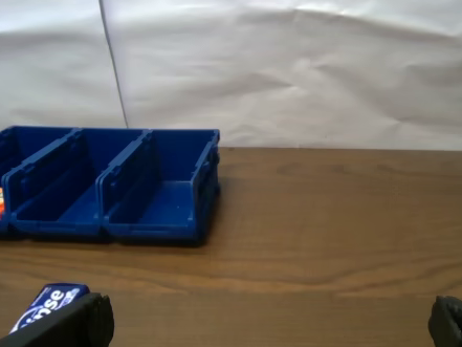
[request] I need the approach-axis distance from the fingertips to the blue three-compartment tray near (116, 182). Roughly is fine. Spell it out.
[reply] Twenty-five centimetres
